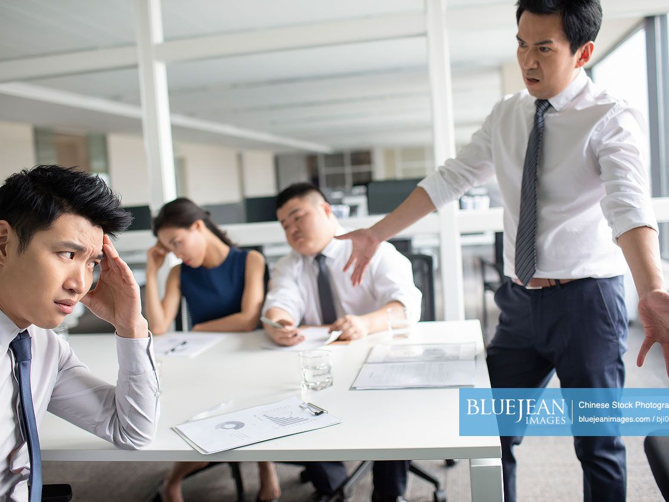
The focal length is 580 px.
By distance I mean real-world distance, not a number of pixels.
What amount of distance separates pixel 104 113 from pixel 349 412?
27.6 ft

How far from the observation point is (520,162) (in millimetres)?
1755

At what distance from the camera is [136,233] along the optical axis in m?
3.09

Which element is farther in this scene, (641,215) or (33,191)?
(641,215)

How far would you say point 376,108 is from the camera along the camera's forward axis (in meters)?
12.2

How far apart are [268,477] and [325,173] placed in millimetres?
20976

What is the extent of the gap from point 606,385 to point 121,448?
1.26 metres

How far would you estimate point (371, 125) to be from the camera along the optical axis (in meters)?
15.2

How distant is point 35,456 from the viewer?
118 cm

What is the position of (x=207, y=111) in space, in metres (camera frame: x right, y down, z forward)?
(-2.30, -2.53, 10.60)

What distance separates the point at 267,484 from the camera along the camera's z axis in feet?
7.55

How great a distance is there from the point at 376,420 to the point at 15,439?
761 mm

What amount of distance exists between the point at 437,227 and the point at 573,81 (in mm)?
1155

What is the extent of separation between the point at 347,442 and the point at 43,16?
467cm

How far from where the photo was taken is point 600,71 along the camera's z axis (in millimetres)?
6553

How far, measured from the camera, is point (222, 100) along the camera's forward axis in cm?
951

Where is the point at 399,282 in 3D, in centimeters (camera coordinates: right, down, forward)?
(25, 12, 228)

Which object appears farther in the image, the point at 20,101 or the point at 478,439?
the point at 20,101

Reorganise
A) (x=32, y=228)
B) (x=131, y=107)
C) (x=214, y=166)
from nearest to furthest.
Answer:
(x=32, y=228)
(x=131, y=107)
(x=214, y=166)

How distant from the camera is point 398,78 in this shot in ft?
29.0

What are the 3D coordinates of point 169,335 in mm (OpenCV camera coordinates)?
(-661, 338, 2335)

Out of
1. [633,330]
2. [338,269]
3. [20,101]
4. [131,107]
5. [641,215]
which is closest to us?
[641,215]
